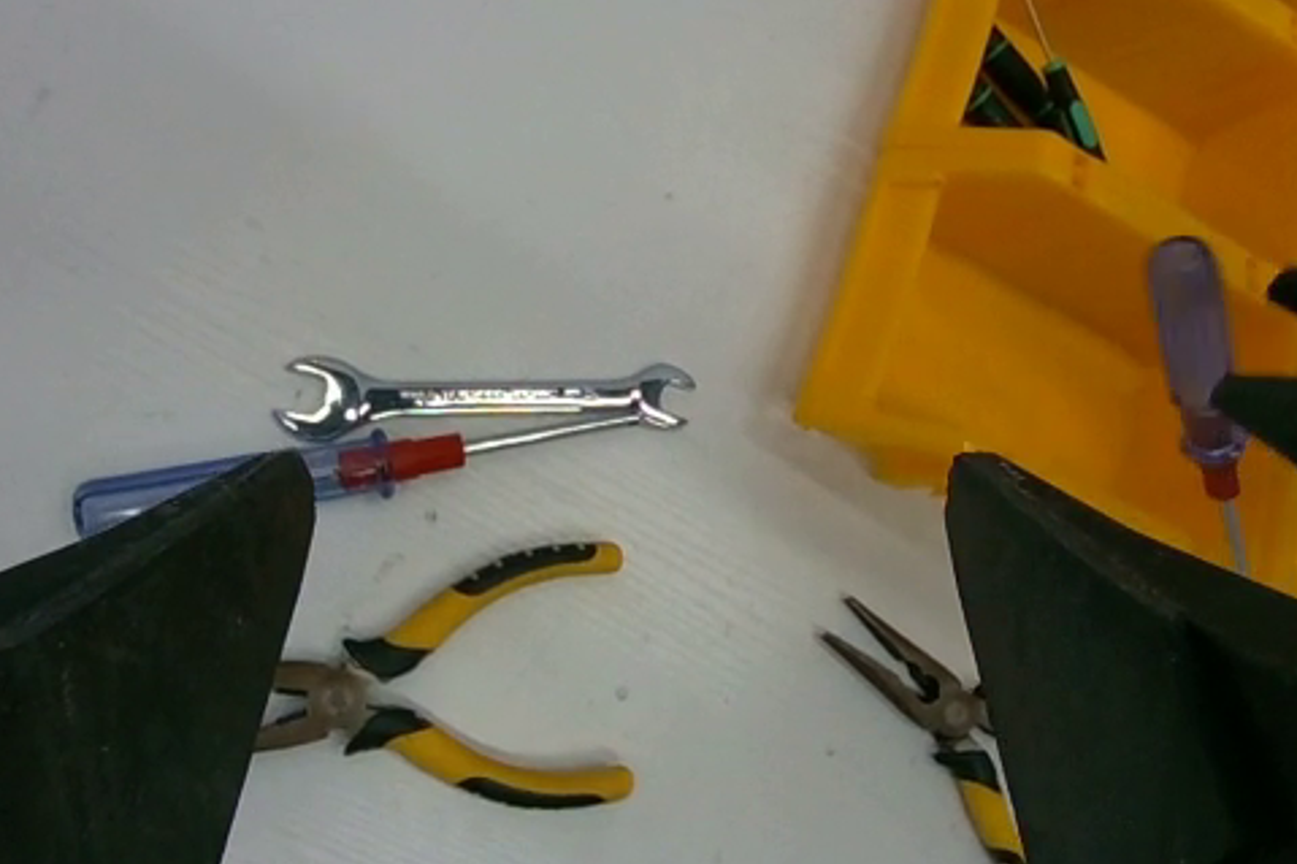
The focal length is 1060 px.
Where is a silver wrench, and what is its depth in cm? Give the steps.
Pixel: (364, 399)
Edge pixels: (323, 398), (662, 398)
Span in pixels = 662 - 323 = 339 px
Physical span ≈ 12.1 cm
Distance = focal length * physical span / span in pixels = 1060 * 12.1 / 339 = 37.8 cm
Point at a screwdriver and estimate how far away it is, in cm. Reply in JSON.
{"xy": [1187, 369], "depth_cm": 30.5}
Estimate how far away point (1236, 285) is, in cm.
40.2
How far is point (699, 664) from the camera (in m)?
0.385
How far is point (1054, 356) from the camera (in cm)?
45.7
